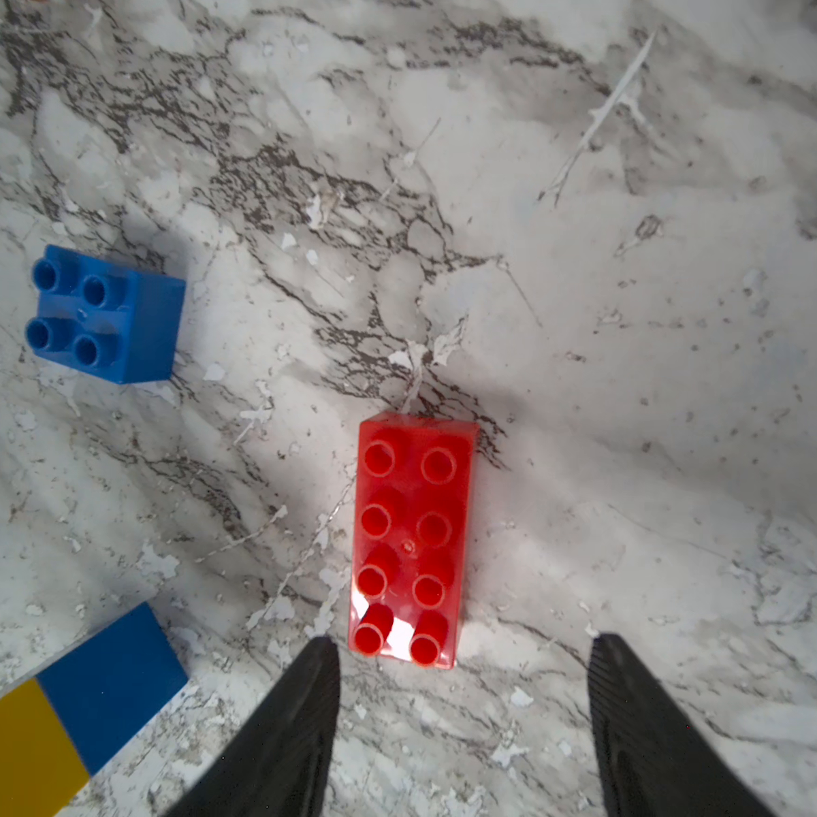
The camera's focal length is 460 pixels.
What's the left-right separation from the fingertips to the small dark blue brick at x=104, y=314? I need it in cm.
For the small dark blue brick at x=104, y=314: 10.3 cm to the left.

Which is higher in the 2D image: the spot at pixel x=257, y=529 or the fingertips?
In the 2D image, the spot at pixel x=257, y=529 appears higher than the fingertips.

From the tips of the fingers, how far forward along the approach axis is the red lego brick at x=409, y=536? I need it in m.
About 0.035 m.

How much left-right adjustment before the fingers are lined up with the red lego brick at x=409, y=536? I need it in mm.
About 12 mm to the left, I think.

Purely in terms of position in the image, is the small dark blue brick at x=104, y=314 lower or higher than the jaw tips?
In the image, the small dark blue brick at x=104, y=314 appears higher than the jaw tips.

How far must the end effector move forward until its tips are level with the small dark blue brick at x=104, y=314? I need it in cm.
6.7 cm from the fingertips.

